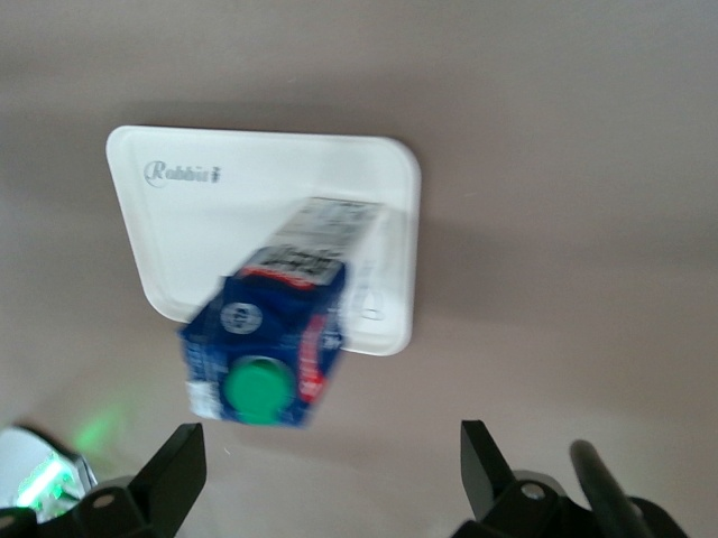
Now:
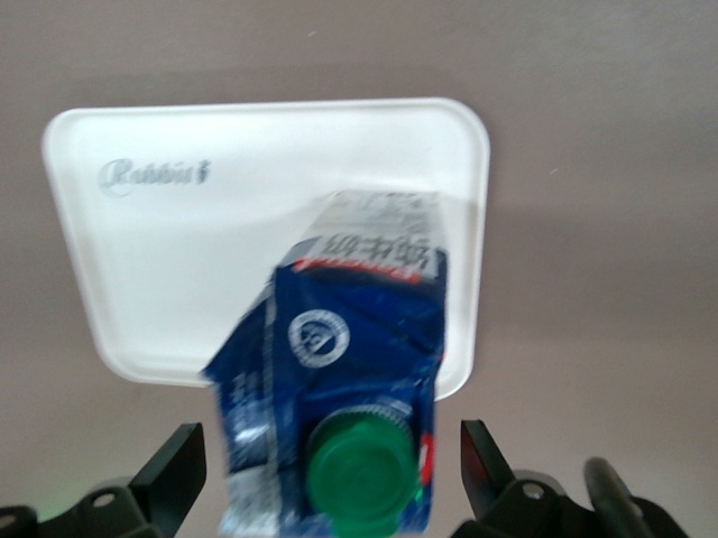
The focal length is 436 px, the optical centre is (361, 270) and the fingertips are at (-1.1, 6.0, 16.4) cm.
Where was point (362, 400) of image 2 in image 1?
[257, 353]
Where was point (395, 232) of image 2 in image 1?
[327, 243]
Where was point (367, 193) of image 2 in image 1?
[331, 200]
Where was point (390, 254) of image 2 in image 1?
[305, 266]
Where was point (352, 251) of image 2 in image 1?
[284, 263]
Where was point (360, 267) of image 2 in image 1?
[277, 276]
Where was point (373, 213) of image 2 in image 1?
[322, 223]
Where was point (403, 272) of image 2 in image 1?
[299, 282]
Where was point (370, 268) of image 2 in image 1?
[282, 278]
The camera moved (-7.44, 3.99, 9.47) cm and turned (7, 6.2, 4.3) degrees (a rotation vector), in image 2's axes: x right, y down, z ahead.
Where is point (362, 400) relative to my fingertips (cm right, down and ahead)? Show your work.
Match in image 1: (257, 353)
Lens distortion: small
Without the rotation = (257, 353) rotated by (-7, -6.2, -4.3) degrees = (210, 424)
Disparity in x = 210 − 362 = -152 px
Pixels from centre = 210 − 361 = -151 px
Depth = (focal length × move right − pixels from centre × move ahead) / disparity = (436 × (-7.44) − (-151) × 9.47) / (-152) = (-3243.84 − (-1429.97)) / (-152) = -1813.87 / (-152) = 11.9 cm
Right of the camera = (x − centre x) × depth / focal length = (362 − 361) × 11.9 / 436 = 0.0 cm
Down from the camera = (y − centre y) × depth / focal length = (400 − 270) × 11.9 / 436 = 3.5 cm
Offset = (right, down, depth) − fingertips = (0.0, 3.5, 11.9) − (-1.1, 6.0, 16.4) = (1.1, -2.5, -4.5) cm
Would the fingertips close on that exact spot? no
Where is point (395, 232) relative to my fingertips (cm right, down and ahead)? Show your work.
Match in image 1: (327, 243)
Lens distortion: small
Without the rotation = (327, 243) rotated by (-7, -6.2, -4.3) degrees = (279, 301)
Disparity in x = 279 − 395 = -116 px
Pixels from centre = 279 − 361 = -82 px
Depth = (focal length × move right − pixels from centre × move ahead) / disparity = (436 × (-7.44) − (-82) × 9.47) / (-116) = (-3243.84 − (-776.54)) / (-116) = -2467.3 / (-116) = 21.3 cm
Right of the camera = (x − centre x) × depth / focal length = (395 − 361) × 21.3 / 436 = 1.7 cm
Down from the camera = (y − centre y) × depth / focal length = (232 − 270) × 21.3 / 436 = -1.9 cm
Offset = (right, down, depth) − fingertips = (1.7, -1.9, 21.3) − (-1.1, 6.0, 16.4) = (2.8, -7.9, 4.9) cm
Would the fingertips close on that exact spot? no
